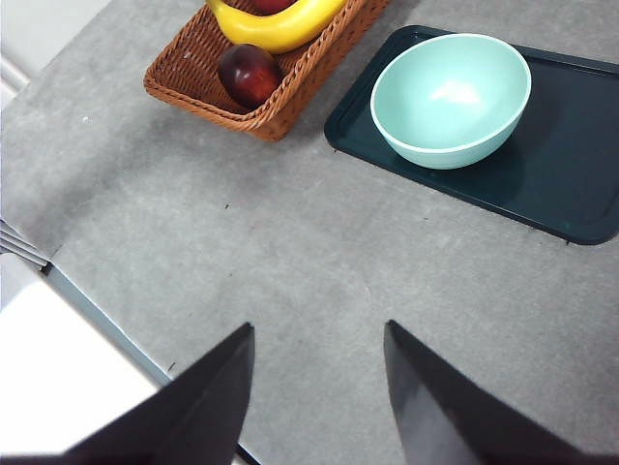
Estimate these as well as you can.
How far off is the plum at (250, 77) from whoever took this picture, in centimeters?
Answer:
43.6 centimeters
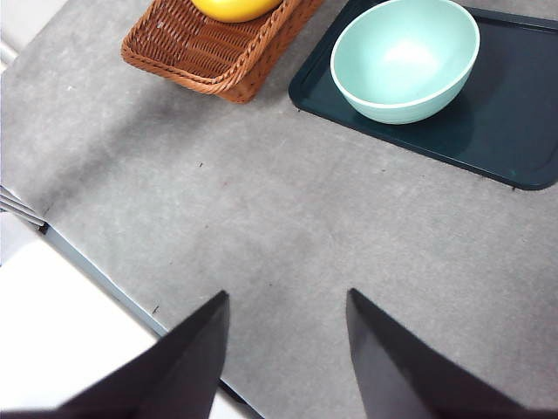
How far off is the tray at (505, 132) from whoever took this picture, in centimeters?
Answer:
32.8 centimeters
